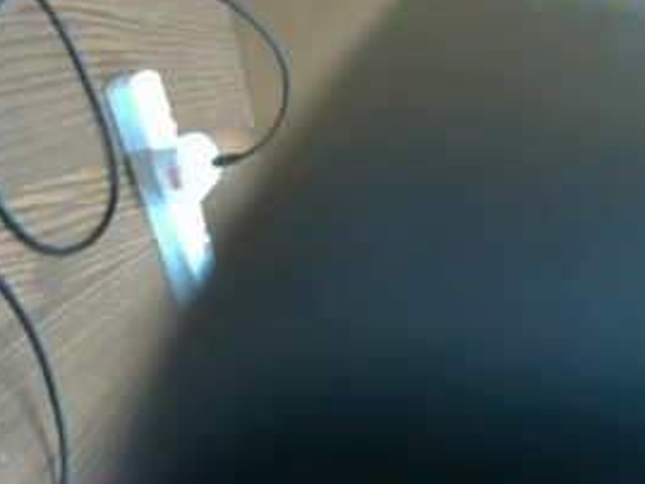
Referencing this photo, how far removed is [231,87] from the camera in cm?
96.8

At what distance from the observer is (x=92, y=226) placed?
1.989ft

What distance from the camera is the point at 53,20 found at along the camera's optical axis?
23.96 inches

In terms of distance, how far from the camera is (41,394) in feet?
1.689

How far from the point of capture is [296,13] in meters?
0.996

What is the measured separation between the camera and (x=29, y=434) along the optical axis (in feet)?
1.623

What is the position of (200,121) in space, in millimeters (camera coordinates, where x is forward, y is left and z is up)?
(847, 122, 124)

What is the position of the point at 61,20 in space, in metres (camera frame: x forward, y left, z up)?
(0.620, 0.188, 0.162)

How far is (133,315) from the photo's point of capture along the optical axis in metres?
0.641

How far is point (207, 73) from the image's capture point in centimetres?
89.5

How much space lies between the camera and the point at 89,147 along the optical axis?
62.4cm

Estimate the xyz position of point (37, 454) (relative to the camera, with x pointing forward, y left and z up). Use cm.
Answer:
(49.8, 17.1, -13.0)
